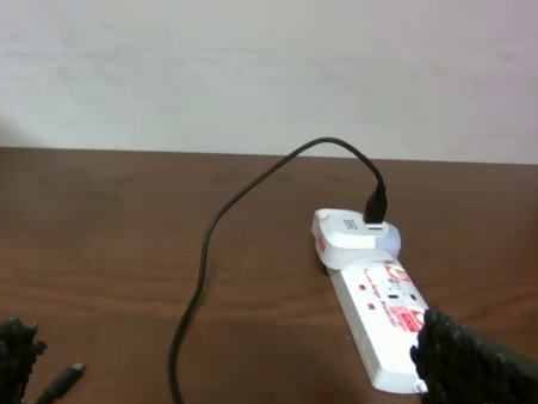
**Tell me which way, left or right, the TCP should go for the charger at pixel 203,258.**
left

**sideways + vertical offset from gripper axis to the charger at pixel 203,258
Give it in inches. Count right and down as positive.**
(-0.5, 5.0)

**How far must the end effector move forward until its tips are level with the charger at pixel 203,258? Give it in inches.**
10.0

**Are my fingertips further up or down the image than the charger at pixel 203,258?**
down

